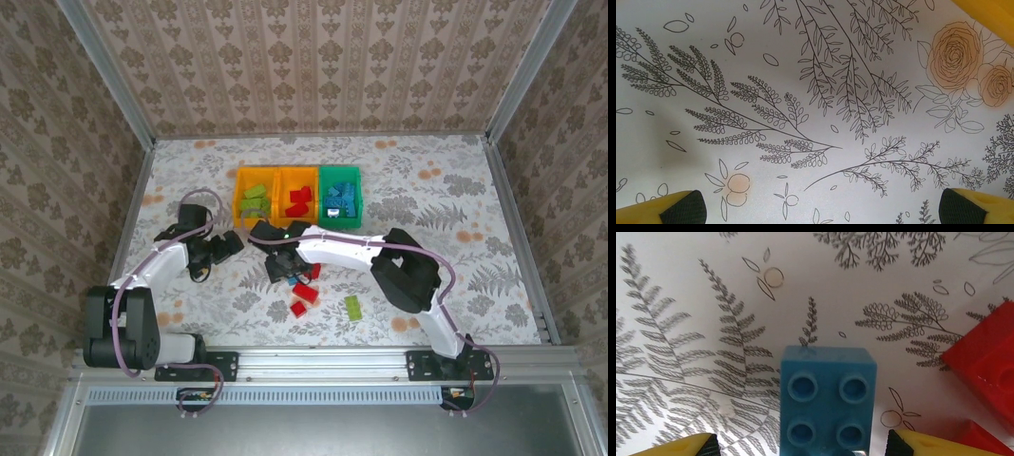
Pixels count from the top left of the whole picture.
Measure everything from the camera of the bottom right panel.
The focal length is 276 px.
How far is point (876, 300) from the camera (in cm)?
10.3
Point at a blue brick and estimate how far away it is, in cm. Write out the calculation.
Pixel: (827, 424)
Edge pixels: (780, 427), (871, 429)
Apparent span = √((871 - 780)² + (429 - 427)²) = 91 px
Actual span ≈ 3.0 cm
Depth = focal length · actual span / apparent span = 276 · 3.0 / 91 = 9.1 cm
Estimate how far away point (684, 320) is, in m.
0.11
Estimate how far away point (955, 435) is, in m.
0.11
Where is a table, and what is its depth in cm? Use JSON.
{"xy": [678, 276], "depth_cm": 10.4}
